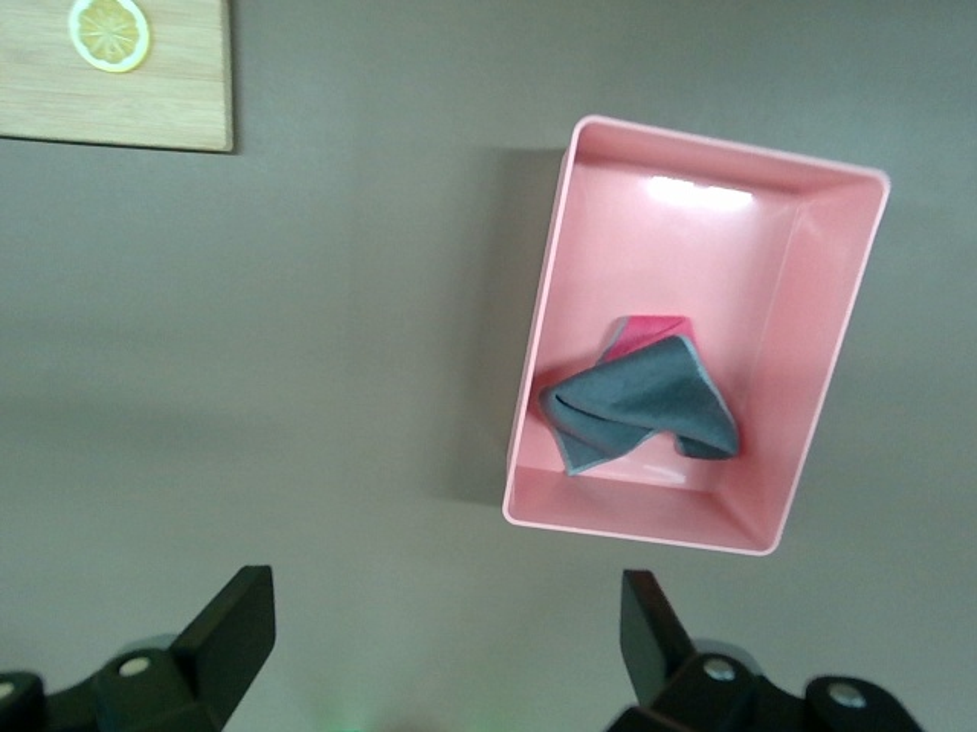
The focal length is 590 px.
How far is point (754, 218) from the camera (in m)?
0.534
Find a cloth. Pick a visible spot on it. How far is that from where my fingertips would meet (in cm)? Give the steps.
Where the fingertips would meet: at (453, 583), depth ≈ 16.4 cm
Cloth: at (649, 388), depth ≈ 54.2 cm
Forward = object depth − fingertip depth = 54.2 − 16.4 = 37.8 cm
Right of the fingertips ≈ 15.5 cm
Down from the fingertips ≈ -4.2 cm
Distance = √(forward² + right² + down²) = √(37.8² + 15.5² + (-4.2)²) = 41.1 cm
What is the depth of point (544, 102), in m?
0.503
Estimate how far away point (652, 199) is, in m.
0.526
